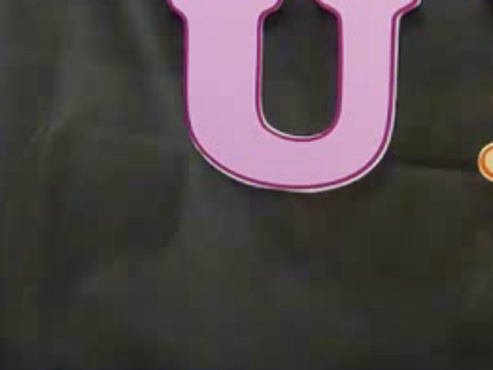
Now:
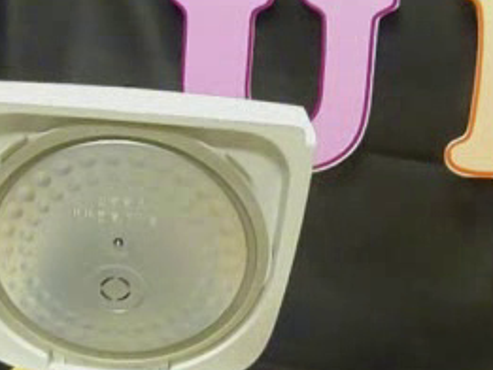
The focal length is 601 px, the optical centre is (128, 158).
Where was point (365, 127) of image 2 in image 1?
[390, 135]
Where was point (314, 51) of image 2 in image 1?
[330, 55]
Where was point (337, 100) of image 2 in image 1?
[358, 107]
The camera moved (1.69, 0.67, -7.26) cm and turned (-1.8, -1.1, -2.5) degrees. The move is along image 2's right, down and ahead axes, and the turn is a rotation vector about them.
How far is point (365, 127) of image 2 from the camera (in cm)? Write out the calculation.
Match in image 1: (390, 135)
Lens distortion: too large to triangulate
Estimated depth: about 70.3 cm
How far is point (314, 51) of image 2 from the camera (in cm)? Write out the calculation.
Match in image 1: (330, 55)
Lens distortion: too large to triangulate
Estimated depth: about 72.3 cm
